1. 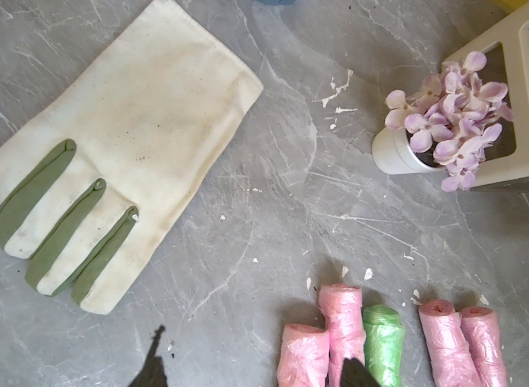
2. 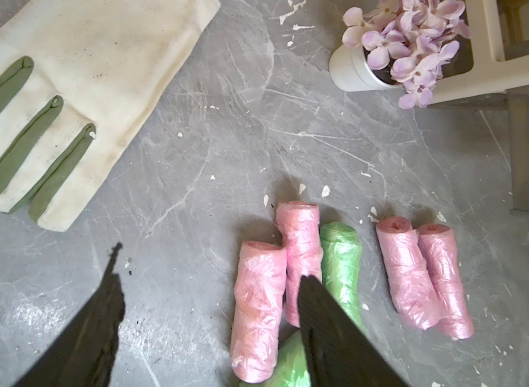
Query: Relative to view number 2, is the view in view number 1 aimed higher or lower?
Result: Higher
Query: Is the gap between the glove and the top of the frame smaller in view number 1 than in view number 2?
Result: No
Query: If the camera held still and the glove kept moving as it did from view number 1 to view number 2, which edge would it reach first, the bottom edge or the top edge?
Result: The top edge
